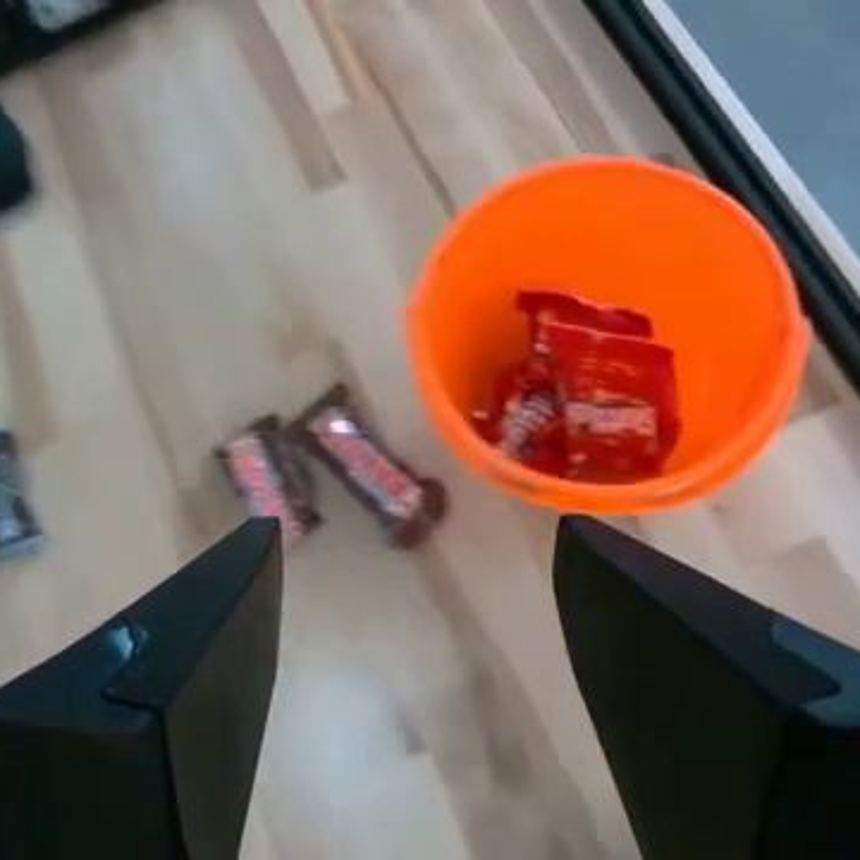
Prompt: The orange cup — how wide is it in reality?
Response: I'd estimate 148 millimeters.

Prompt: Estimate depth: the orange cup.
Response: 337 millimeters or so.

